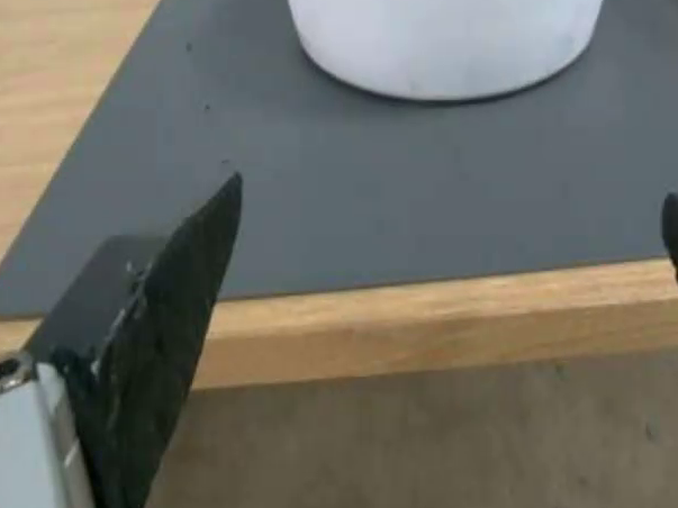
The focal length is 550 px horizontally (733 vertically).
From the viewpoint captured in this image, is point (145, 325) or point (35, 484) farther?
point (145, 325)

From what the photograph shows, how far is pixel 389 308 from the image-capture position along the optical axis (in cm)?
20.4

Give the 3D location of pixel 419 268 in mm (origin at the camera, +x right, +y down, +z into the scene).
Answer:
(32, 4, 211)

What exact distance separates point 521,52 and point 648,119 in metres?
0.067

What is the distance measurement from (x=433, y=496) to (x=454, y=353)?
2.672 feet

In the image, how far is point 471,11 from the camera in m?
0.243

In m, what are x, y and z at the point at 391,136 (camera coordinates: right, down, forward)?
(0.027, -0.043, 0.267)

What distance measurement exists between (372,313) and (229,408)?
0.997 m

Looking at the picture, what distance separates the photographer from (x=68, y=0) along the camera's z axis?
1.419 ft

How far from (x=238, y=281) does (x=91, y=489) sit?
5.45 inches

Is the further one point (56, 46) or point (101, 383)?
point (56, 46)

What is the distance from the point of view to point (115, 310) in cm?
8.9

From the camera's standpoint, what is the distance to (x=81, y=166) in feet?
0.926

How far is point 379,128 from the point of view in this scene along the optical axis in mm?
273

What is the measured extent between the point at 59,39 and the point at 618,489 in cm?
93.9

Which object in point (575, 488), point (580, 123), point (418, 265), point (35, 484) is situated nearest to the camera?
point (35, 484)

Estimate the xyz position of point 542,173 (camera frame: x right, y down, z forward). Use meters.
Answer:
(0.091, -0.027, 0.235)

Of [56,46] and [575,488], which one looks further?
[575,488]

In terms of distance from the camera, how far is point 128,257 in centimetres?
9.9

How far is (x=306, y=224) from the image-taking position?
9.27 inches

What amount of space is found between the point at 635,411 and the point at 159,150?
3.242 feet

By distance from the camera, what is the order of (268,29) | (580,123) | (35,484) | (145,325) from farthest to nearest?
1. (268,29)
2. (580,123)
3. (145,325)
4. (35,484)

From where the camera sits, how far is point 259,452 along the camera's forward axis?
1.080 metres
